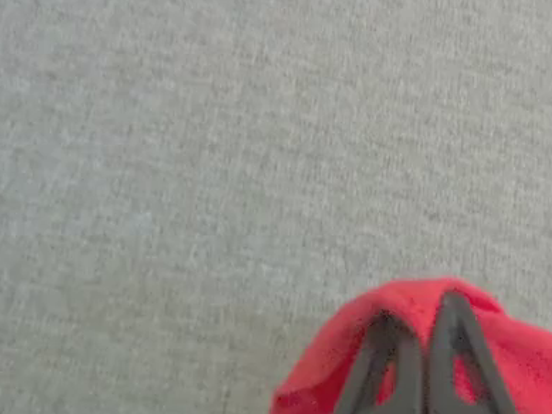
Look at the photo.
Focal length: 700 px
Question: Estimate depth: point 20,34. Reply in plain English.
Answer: It's about 199mm away.

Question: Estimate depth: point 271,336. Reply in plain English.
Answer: It's about 173mm away.

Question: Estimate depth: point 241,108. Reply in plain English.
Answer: It's about 197mm away.

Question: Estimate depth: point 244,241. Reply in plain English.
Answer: It's about 182mm away.

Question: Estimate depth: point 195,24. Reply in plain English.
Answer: It's about 207mm away.

